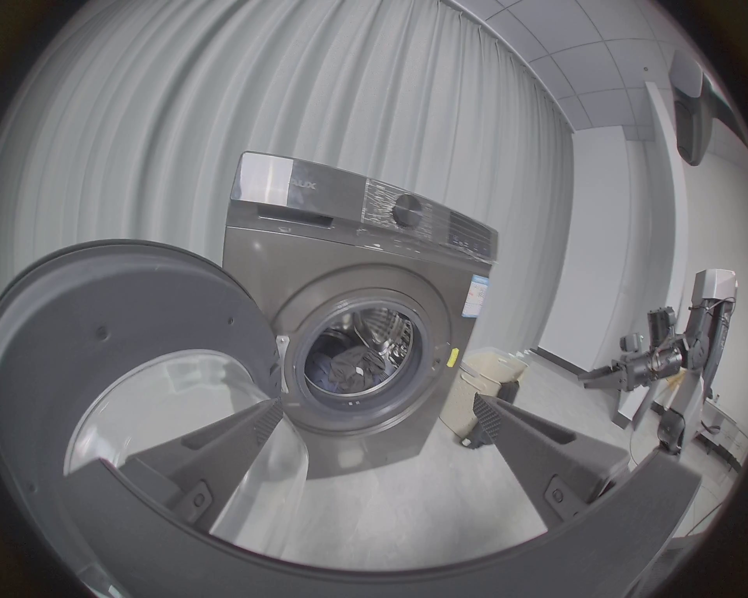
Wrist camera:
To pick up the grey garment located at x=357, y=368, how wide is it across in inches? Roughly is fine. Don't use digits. seven inches
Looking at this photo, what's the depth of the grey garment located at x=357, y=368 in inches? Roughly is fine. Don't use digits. twenty-five inches
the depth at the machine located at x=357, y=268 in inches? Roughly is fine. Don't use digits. fifteen inches
